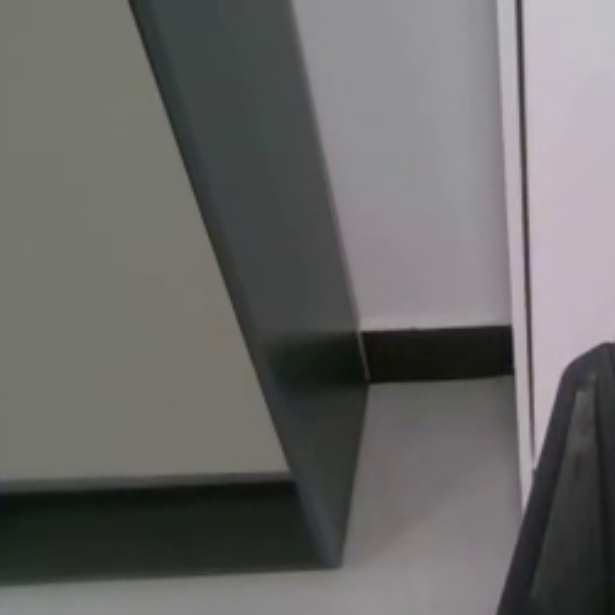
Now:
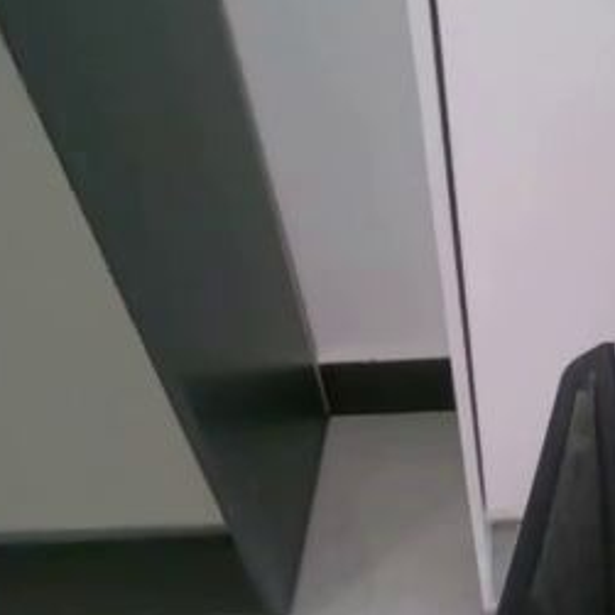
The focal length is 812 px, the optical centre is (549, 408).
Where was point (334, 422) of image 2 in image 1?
[374, 390]
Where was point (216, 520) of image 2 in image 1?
[282, 468]
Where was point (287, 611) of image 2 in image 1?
[339, 563]
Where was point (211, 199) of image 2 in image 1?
[278, 166]
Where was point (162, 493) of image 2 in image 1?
[231, 442]
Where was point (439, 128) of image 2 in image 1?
[512, 89]
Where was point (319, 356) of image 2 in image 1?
[362, 324]
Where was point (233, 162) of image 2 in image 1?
[294, 133]
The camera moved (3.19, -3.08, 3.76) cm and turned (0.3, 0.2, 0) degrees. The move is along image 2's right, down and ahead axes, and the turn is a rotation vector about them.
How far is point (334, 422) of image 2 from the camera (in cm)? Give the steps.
Match in image 1: (374, 390)
Lens distortion: small
With the camera's turn undone = (374, 390) rotated by (-0.3, -0.2, 0) degrees = (371, 394)
Parallax in x = 371 − 334 = 37 px
Pixels from centre = 371 − 549 = -178 px
Depth = (focal length × move right − pixels from centre × move ahead) / parallax = (812 × 3.19 − (-178) × 3.76) / 37 = (2590.28 − (-669.28)) / 37 = 3259.56 / 37 = 88.1 cm
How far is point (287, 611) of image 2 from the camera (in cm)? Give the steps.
Match in image 1: (339, 563)
Lens distortion: small
With the camera's turn undone = (339, 563) rotated by (-0.3, -0.2, 0) degrees = (336, 568)
Parallax in x = 336 − 287 = 49 px
Pixels from centre = 336 − 549 = -213 px
Depth = (focal length × move right − pixels from centre × move ahead) / parallax = (812 × 3.19 − (-213) × 3.76) / 49 = (2590.28 − (-800.88)) / 49 = 3391.16 / 49 = 69.2 cm
